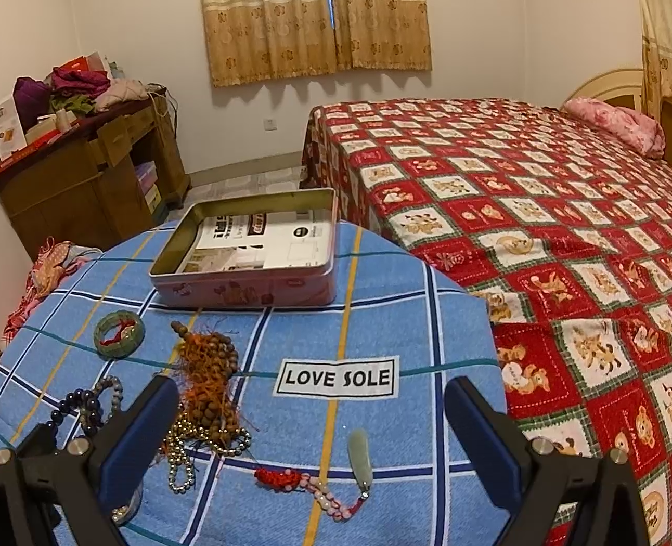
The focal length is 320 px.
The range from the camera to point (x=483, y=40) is 177.1 cm.
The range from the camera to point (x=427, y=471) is 17.2 cm.
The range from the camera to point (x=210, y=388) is 21.6 cm.
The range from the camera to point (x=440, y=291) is 27.9 cm.
